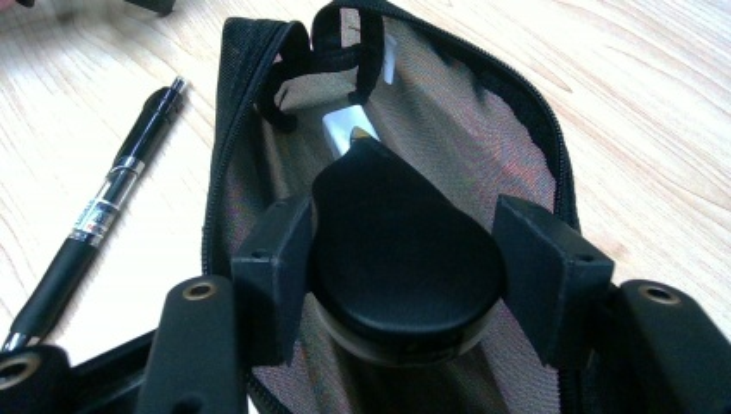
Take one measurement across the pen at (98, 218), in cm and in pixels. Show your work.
Actual size ~ 1.2 cm
Endpoints: (84, 210), (109, 225)
Size in pixels = sqrt((109 - 84)**2 + (225 - 210)**2) = 29 px
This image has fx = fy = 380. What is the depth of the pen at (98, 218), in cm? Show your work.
Distance = focal length * actual size / size in pixels = 380 * 1.2 / 29 = 15.7 cm
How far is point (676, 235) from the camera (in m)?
0.171
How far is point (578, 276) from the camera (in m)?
0.069
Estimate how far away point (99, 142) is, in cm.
18.9
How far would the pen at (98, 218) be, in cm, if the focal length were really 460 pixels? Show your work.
Distance = focal length * actual size / size in pixels = 460 * 1.2 / 29 = 19.0 cm
